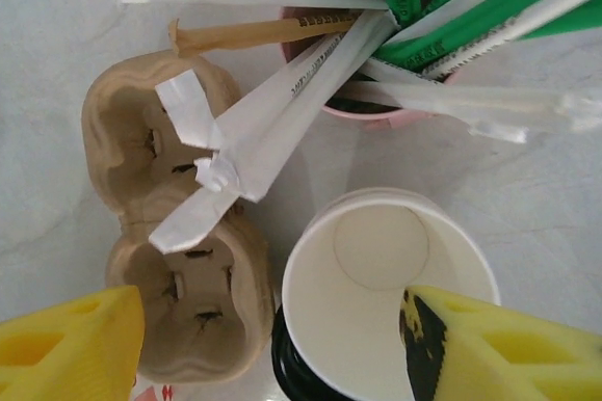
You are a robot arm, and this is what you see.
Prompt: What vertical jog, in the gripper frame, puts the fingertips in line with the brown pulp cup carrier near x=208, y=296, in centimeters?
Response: Go 15 cm down.

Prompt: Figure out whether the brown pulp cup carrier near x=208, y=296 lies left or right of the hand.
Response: Left, no doubt.

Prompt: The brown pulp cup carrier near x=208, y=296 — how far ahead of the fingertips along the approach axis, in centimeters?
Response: 15 cm or so.

